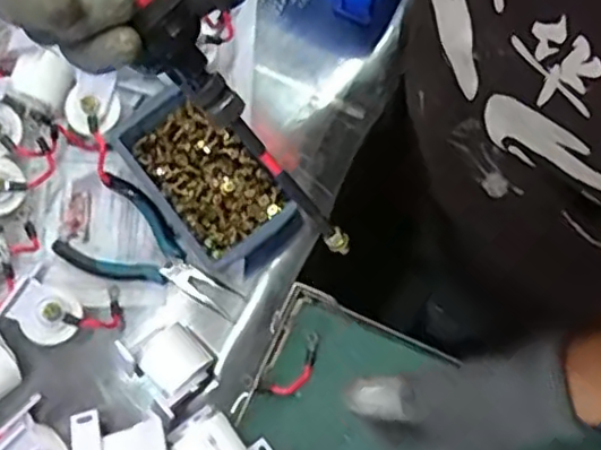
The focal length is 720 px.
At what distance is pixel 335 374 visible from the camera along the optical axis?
575mm

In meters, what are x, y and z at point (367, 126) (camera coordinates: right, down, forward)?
(0.059, -0.087, 0.633)

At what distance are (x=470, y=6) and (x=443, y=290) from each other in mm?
986

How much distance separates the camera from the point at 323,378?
1.885 ft

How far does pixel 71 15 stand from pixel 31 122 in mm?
351

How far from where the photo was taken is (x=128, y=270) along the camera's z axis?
593 millimetres

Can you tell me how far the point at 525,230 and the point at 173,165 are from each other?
300 mm

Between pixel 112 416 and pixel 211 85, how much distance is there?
350mm

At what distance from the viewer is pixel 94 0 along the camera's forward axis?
28.3 centimetres

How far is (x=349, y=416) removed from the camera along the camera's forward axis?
569 mm

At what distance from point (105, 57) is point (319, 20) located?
1.269ft

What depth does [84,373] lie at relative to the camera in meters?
0.586

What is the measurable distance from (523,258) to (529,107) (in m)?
0.340

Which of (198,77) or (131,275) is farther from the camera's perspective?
(131,275)

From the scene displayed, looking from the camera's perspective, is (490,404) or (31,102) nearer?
(490,404)

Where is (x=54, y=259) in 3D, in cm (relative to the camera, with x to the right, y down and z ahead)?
(-20.4, 2.9, 60.0)

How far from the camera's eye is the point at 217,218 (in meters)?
0.590

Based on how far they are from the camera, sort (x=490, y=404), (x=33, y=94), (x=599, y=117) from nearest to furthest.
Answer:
(x=599, y=117)
(x=490, y=404)
(x=33, y=94)

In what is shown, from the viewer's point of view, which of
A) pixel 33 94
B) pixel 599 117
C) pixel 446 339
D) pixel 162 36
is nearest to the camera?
pixel 599 117

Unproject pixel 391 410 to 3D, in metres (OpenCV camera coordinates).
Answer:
(0.049, 0.100, 0.389)

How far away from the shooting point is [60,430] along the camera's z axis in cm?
58.4

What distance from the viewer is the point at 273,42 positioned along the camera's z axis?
63.7 centimetres
